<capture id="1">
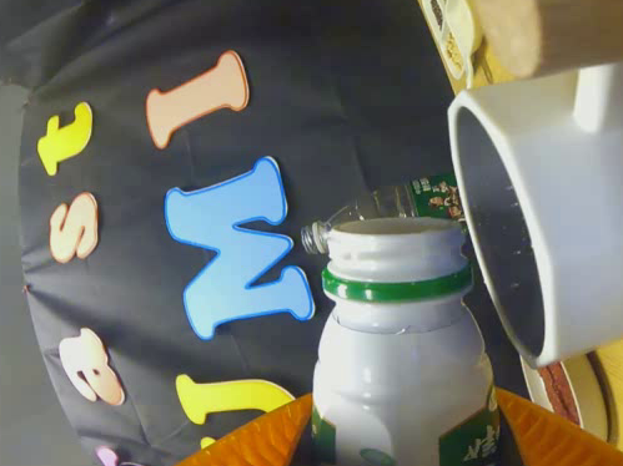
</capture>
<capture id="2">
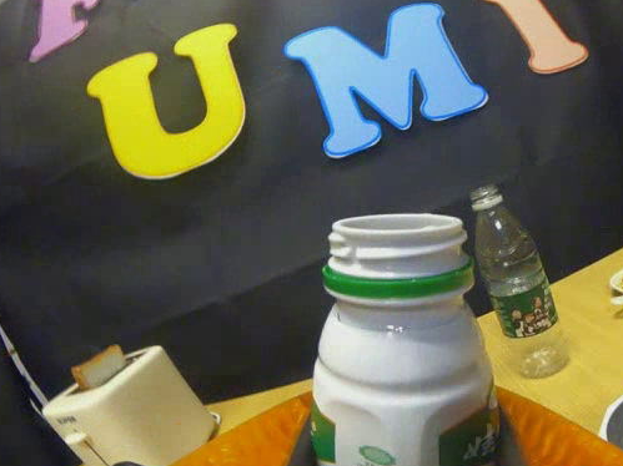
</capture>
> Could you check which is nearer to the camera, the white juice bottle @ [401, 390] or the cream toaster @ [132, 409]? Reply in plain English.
Going with the white juice bottle.
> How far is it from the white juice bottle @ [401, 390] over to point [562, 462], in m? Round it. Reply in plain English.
That's roughly 0.05 metres.
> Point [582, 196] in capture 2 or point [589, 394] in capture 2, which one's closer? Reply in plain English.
Looks like point [589, 394] in capture 2.
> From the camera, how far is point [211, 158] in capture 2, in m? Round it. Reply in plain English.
The depth is 0.74 metres.
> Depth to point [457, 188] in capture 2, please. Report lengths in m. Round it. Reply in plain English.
I'd say 0.74 metres.
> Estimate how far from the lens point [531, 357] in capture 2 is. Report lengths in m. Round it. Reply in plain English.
Estimated at 0.33 metres.
